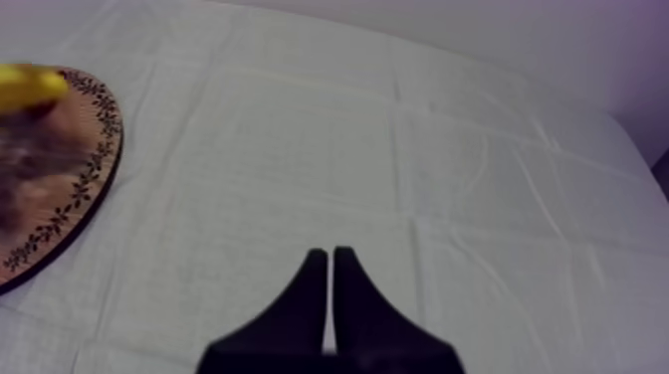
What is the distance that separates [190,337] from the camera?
9.32 inches

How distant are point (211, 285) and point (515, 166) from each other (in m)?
0.372

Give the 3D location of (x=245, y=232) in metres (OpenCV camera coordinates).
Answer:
(-0.081, 0.036, 0.306)

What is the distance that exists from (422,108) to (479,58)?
229 millimetres

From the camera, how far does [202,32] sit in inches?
19.37

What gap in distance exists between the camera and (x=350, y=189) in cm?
36.6

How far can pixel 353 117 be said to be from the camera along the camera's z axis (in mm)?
437

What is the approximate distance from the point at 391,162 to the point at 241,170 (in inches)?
6.05

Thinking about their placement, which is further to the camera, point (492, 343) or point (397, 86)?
point (397, 86)

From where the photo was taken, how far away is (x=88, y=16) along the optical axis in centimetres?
47.4

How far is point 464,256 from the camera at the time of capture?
0.340 metres

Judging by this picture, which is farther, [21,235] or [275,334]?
[21,235]

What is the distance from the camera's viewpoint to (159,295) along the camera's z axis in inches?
9.86

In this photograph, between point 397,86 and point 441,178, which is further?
point 397,86

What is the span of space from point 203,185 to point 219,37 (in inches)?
10.69

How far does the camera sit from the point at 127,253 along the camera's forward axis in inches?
10.47

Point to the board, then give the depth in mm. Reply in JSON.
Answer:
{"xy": [61, 199], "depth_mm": 273}

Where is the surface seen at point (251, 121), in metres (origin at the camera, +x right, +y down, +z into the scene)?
(-0.100, -0.071, 0.397)
